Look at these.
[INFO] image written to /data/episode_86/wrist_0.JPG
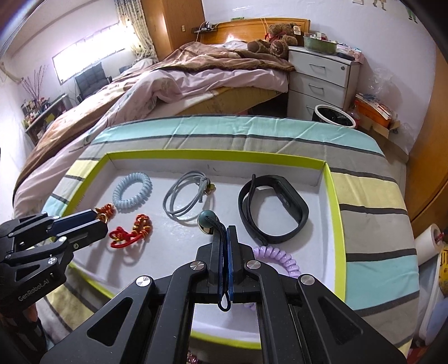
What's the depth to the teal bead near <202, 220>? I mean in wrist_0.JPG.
12.3 cm.
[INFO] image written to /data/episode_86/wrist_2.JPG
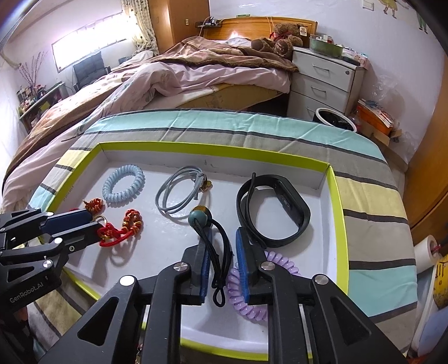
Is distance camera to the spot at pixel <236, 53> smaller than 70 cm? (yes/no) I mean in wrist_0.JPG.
No.
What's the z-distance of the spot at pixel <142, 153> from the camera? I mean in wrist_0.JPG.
19.5 cm.
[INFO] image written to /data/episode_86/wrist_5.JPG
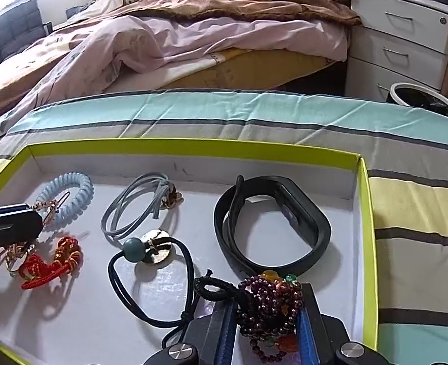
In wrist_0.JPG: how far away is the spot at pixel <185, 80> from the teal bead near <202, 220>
76.7 cm.
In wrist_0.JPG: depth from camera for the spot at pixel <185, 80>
66.8 cm.
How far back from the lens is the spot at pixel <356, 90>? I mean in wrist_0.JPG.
78.0 cm.
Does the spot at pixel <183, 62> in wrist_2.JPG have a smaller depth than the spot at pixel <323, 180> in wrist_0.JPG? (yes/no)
No.
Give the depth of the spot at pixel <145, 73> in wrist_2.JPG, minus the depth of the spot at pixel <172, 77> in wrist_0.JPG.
-9.5 cm.
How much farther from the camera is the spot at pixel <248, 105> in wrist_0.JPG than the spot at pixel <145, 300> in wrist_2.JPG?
81.9 cm.
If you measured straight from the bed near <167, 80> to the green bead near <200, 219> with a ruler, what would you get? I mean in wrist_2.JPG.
68.0 cm.
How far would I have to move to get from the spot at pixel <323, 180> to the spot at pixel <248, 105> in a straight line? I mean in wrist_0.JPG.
86.7 cm.
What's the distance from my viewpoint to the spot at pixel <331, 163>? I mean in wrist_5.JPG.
16.6 cm.
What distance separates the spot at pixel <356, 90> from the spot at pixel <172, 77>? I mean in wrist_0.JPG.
117.7 cm.
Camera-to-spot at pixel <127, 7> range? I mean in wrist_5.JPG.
173.2 cm.
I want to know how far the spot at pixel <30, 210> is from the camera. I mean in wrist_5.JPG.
16.1 cm.
